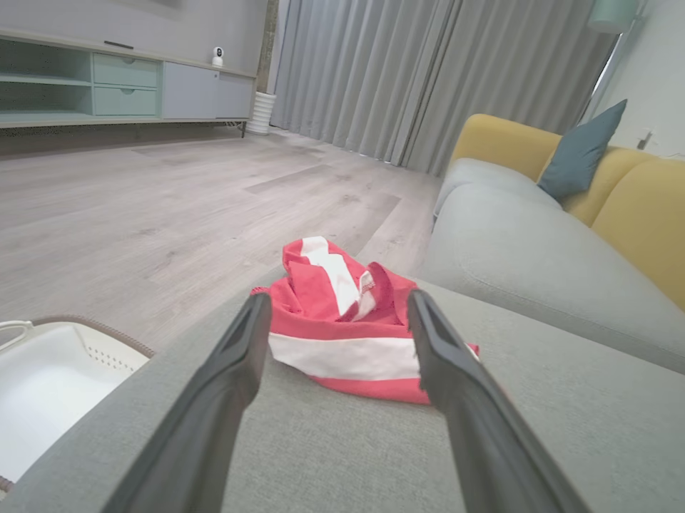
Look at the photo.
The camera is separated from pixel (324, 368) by 27.4 centimetres.
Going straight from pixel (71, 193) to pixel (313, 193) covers 117.3 centimetres.
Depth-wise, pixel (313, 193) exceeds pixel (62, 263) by 114.7 centimetres.
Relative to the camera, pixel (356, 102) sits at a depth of 372.4 centimetres.
